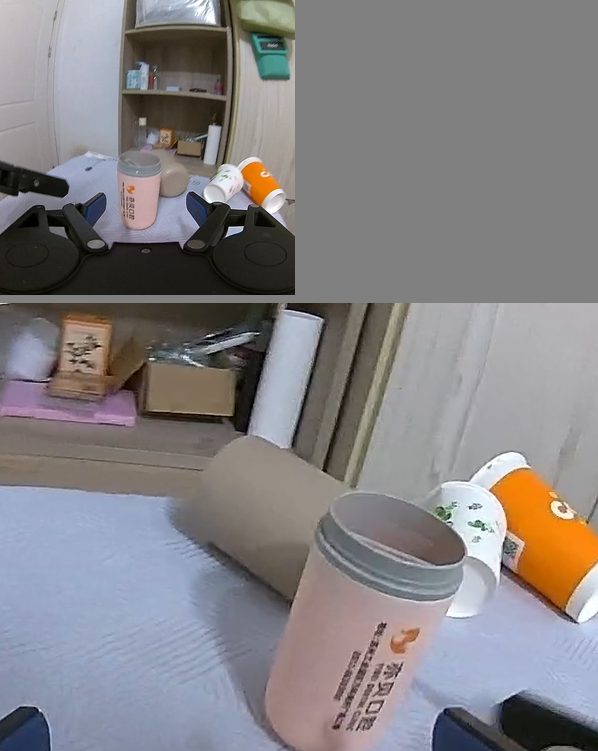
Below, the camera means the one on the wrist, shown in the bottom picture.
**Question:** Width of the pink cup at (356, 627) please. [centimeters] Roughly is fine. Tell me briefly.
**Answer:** The width of the pink cup at (356, 627) is 6 centimeters.

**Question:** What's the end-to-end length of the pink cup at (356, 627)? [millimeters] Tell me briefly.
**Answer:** Measured along its longest side, the pink cup at (356, 627) is about 120 millimeters.

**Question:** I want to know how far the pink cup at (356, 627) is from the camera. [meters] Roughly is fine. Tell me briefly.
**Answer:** The pink cup at (356, 627) has a depth from the camera of 0.24 meters.

